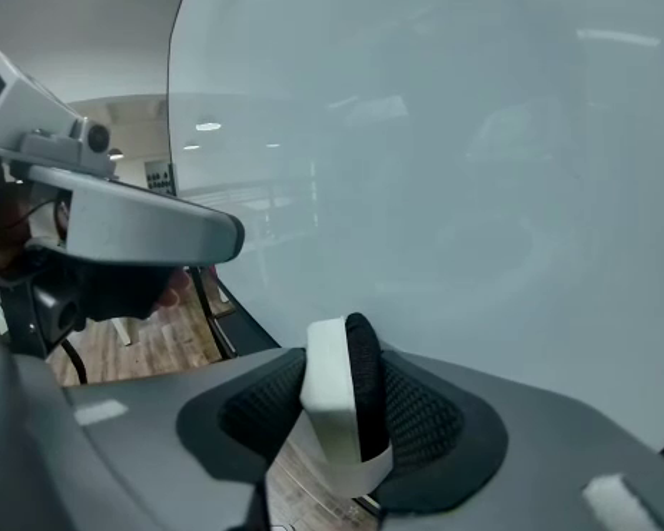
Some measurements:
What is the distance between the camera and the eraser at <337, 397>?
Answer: 3.8 in
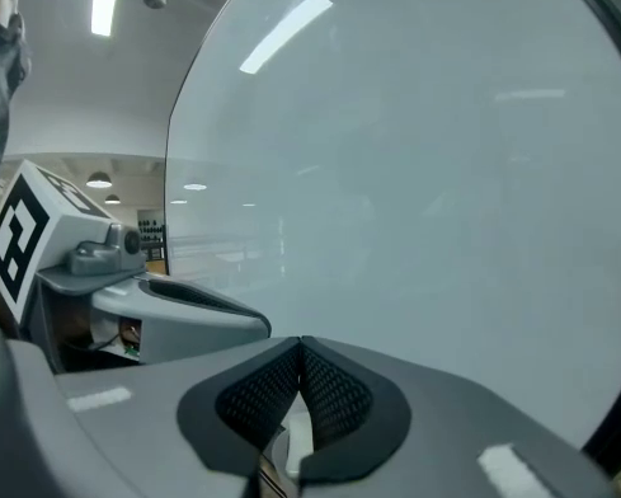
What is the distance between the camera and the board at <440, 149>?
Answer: 3.5 in
